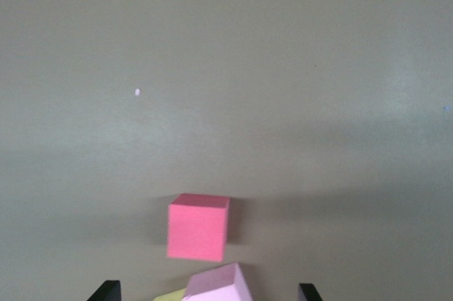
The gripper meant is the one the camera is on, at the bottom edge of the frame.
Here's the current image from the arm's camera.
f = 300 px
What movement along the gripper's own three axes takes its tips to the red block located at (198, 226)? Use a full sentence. Expressed in the hand's own frame, the displacement to the red block located at (198, 226) is 23 mm left, 5 mm up and 157 mm forward.
